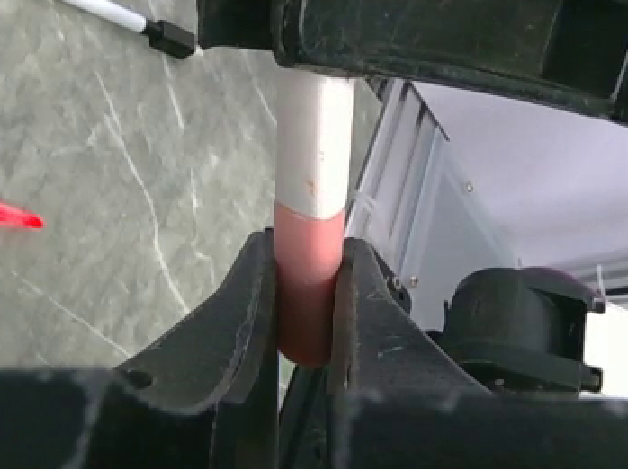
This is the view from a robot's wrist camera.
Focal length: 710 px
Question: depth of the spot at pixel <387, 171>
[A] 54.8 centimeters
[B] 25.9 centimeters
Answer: [A]

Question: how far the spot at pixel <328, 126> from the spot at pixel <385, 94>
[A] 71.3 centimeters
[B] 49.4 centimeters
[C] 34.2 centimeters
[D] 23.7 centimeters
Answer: [B]

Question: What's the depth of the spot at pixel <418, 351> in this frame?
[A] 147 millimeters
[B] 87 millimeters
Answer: [B]

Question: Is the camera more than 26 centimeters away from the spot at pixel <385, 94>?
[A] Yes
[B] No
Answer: [A]

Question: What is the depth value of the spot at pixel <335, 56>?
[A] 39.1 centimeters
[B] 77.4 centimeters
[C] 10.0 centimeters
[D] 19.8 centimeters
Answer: [C]

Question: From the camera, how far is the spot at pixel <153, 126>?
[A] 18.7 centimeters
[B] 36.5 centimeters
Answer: [B]

